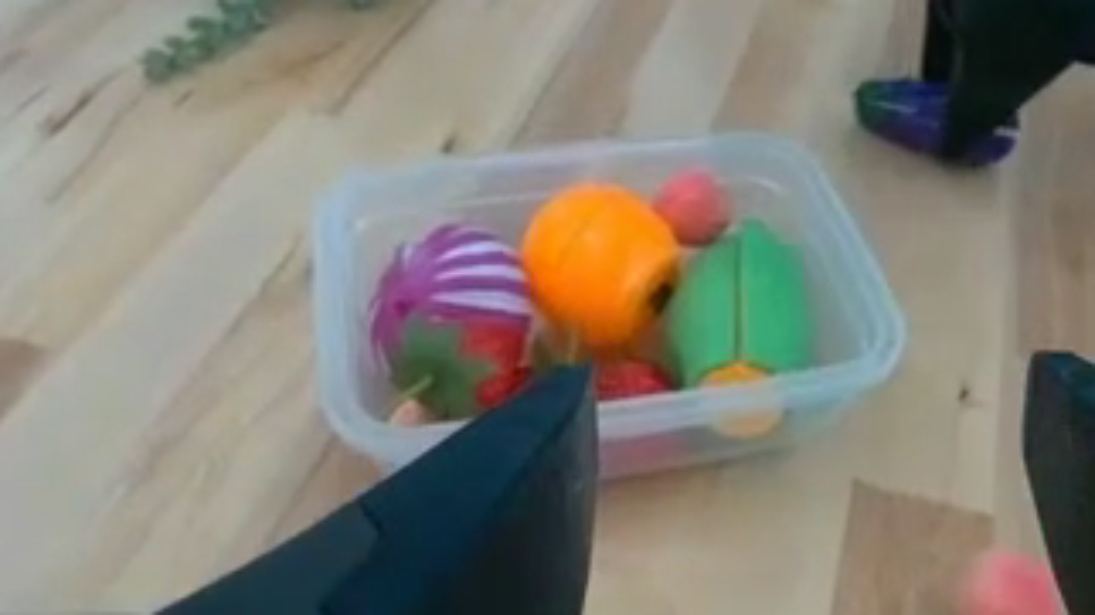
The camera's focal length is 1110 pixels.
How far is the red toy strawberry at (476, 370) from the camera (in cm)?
31.8
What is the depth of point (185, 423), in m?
0.35
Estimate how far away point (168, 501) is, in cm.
32.9
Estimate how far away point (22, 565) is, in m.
0.31
